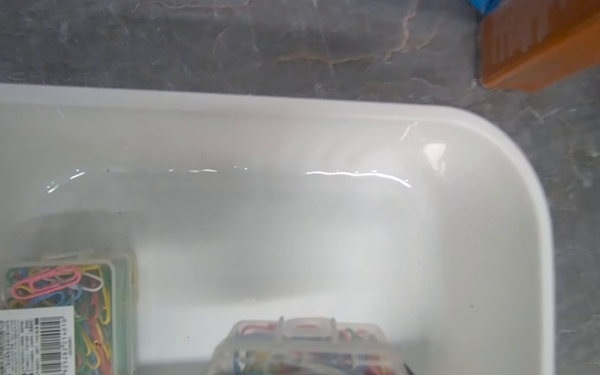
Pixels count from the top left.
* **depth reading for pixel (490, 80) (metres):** 0.183
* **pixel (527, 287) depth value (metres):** 0.120
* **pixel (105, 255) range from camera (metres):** 0.145
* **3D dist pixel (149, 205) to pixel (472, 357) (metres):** 0.180
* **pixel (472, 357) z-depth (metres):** 0.144
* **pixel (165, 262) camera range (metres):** 0.158
